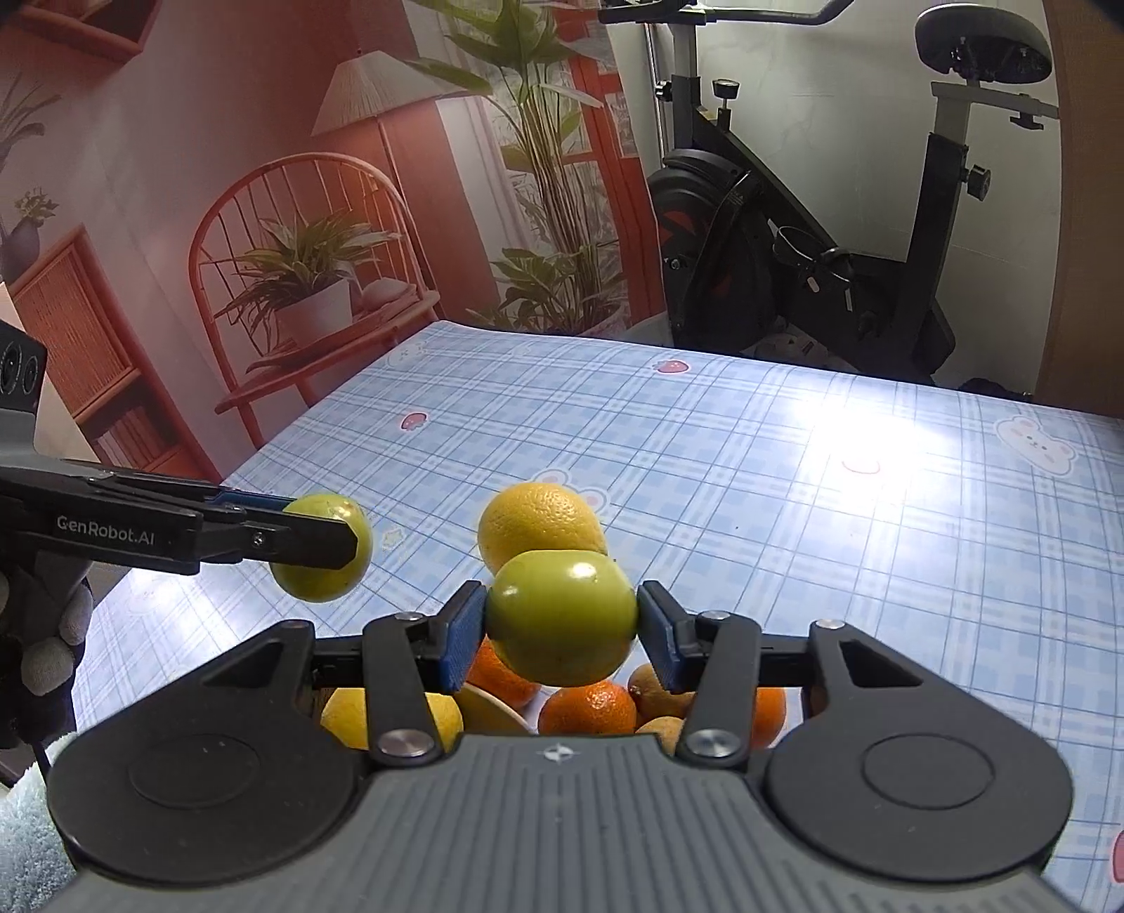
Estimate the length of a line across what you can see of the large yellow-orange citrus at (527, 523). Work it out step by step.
True span ~ 5.6 cm
Endpoints: (477, 532), (594, 513)
Span in the image = sqrt((594 - 477)**2 + (532 - 513)**2) = 119 px
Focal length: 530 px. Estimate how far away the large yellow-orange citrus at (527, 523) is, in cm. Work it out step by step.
Depth = focal length * true span / span in the image = 530 * 5.6 / 119 = 24.9 cm
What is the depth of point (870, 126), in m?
0.80
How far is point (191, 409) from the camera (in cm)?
76.2
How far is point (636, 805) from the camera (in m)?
0.04
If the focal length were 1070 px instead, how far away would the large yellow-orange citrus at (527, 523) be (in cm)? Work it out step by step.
Depth = focal length * true span / span in the image = 1070 * 5.6 / 119 = 50.4 cm
